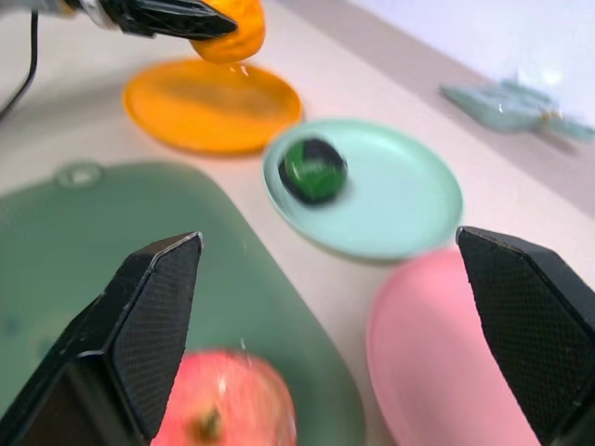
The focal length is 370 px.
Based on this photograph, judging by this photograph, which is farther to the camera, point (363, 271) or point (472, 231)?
point (363, 271)

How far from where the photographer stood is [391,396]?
0.218m

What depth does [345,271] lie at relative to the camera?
29.3 cm

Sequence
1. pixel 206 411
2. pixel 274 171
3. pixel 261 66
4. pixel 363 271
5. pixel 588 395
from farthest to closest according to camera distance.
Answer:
pixel 261 66, pixel 274 171, pixel 363 271, pixel 206 411, pixel 588 395

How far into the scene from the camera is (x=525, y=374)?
0.072 metres

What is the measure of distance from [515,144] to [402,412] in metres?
0.419

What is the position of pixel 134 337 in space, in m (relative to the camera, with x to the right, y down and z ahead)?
(-0.027, 0.020, 0.063)

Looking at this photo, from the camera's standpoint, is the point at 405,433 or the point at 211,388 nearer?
the point at 211,388

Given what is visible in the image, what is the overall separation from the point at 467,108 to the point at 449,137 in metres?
0.085

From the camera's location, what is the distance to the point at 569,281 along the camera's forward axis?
6.7 cm

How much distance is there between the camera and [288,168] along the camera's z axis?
311 millimetres

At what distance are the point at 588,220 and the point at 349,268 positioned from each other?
291 millimetres

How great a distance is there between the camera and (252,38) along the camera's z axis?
33.3 cm

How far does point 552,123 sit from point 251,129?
16.73 inches

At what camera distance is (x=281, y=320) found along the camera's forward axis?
25.5 cm

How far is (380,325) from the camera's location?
0.252m

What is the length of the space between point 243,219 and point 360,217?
0.345 feet

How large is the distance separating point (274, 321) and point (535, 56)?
58.4 centimetres

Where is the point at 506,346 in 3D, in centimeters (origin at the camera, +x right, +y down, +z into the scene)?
(4.6, 2.7, 7.8)

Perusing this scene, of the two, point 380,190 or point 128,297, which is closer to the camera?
point 128,297

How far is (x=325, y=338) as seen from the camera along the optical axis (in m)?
0.250

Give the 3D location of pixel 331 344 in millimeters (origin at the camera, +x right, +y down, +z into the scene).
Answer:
(27, 83, 248)

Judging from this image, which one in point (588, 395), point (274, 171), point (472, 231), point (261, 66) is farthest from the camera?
point (261, 66)
